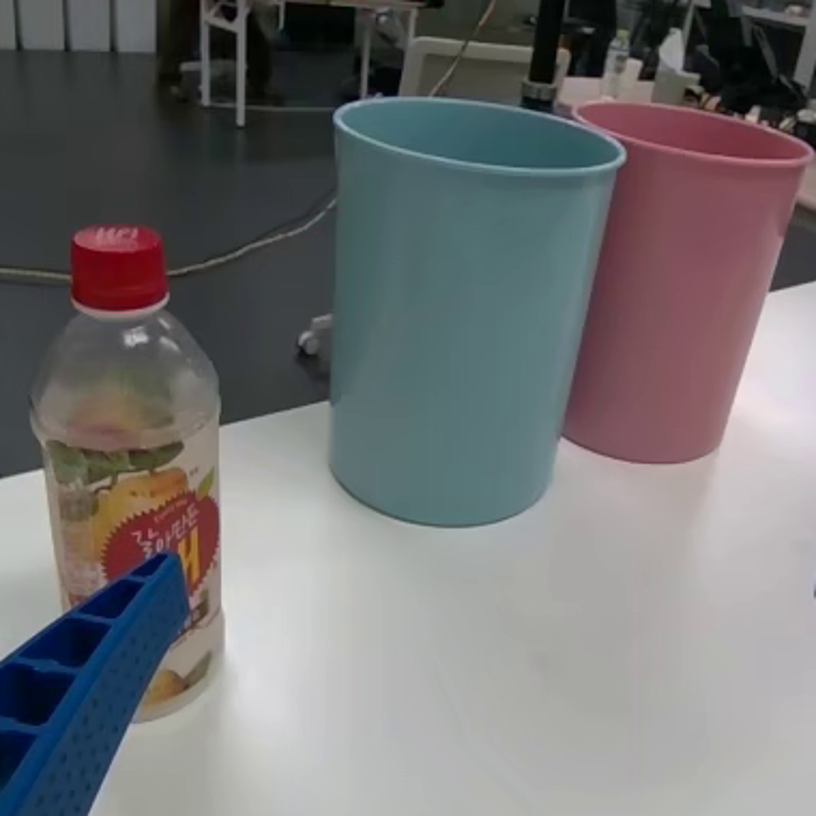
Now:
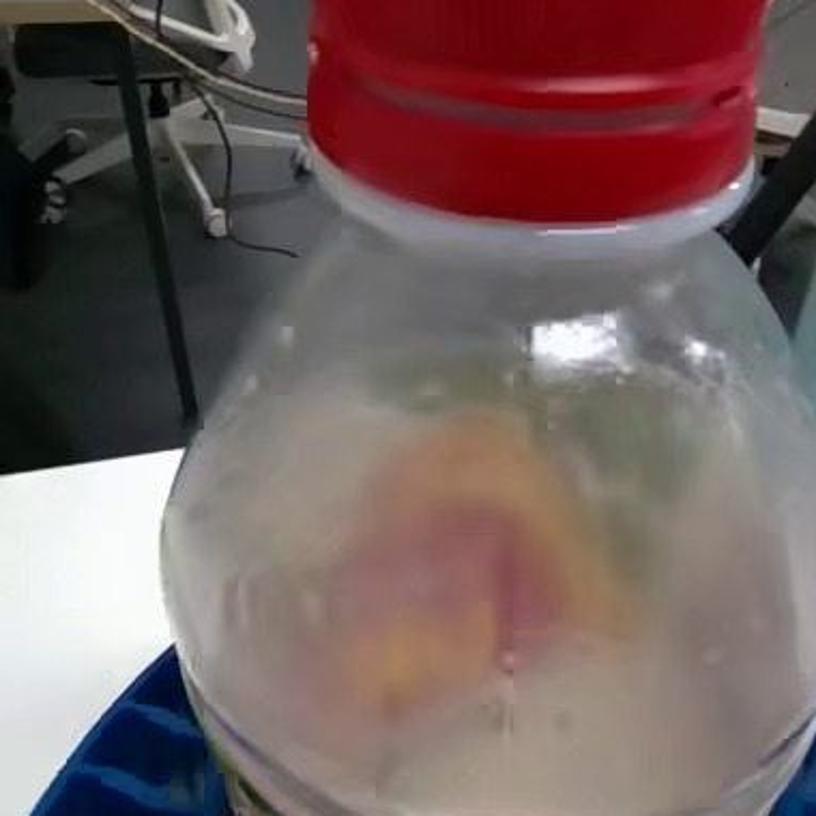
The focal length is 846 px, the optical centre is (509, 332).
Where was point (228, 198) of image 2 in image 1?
out of view
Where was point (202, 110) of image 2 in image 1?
out of view
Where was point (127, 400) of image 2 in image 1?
out of view
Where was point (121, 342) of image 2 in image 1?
out of view
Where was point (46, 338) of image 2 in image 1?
out of view
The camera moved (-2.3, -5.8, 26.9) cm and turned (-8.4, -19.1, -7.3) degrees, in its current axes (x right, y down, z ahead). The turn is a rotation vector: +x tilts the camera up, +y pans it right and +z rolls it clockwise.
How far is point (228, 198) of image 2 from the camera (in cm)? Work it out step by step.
Match in image 1: out of view, so can't triangulate
Estimated depth ≈ 211.7 cm
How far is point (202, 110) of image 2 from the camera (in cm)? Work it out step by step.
Match in image 1: out of view, so can't triangulate
Estimated depth ≈ 218.2 cm
